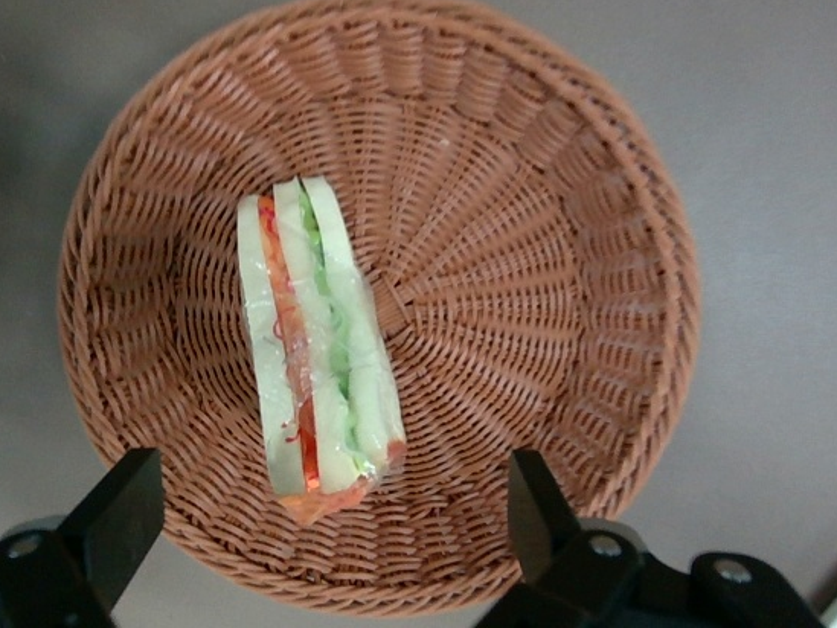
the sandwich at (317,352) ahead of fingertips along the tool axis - 7.1 cm
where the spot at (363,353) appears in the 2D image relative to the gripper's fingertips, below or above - above
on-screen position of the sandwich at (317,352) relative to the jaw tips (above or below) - above
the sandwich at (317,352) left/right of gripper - left
